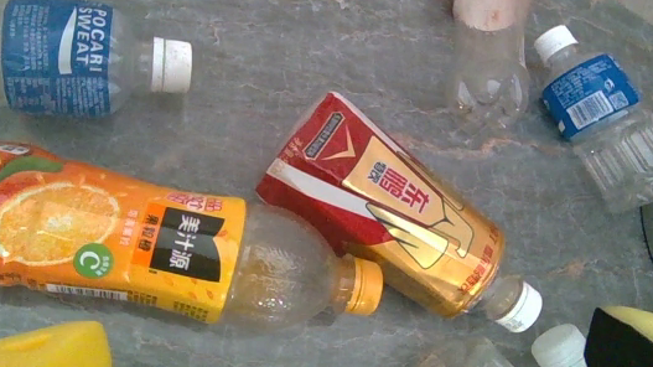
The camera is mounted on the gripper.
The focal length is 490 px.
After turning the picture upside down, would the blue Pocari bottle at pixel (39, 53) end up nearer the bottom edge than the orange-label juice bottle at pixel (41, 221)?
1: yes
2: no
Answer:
1: yes
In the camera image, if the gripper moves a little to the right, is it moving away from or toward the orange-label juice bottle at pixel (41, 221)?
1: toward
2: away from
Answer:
2: away from
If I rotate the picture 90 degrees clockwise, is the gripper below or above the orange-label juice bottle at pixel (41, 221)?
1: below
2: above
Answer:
1: below
